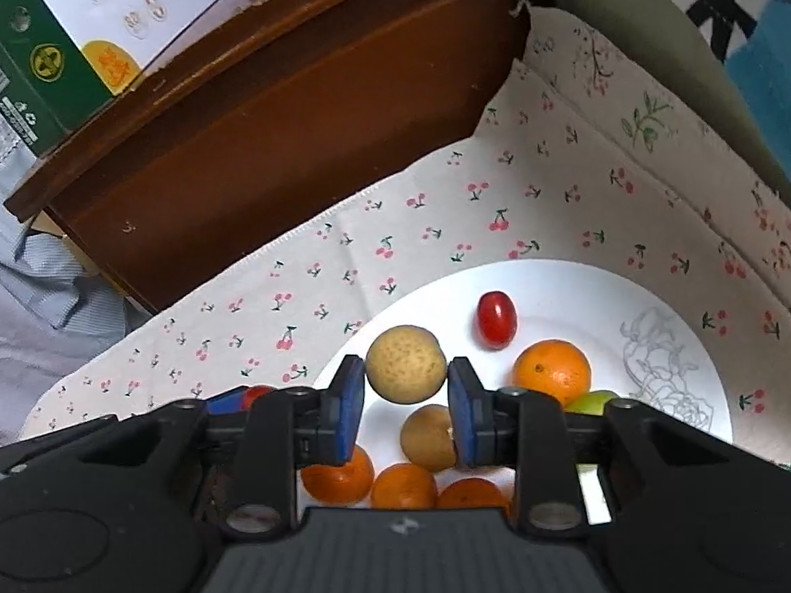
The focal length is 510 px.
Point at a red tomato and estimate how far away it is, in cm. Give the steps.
Location: (496, 314)
Opposite edges: (496, 291), (496, 348)
Size in the image = 348 − 291 = 57 px
True size ≈ 2.8 cm
Depth = focal length × true size / size in the image = 510 × 2.8 / 57 = 25.1 cm
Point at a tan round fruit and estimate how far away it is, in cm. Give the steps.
Location: (404, 363)
Opposite edges: (388, 329), (421, 401)
Size in the image = √((421 − 388)² + (401 − 329)²) = 79 px
True size ≈ 2.4 cm
Depth = focal length × true size / size in the image = 510 × 2.4 / 79 = 15.5 cm
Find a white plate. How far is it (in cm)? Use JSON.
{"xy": [641, 348], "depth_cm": 20.2}
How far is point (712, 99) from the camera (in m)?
0.164
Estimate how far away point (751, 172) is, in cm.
14.8
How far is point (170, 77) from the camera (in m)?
0.315
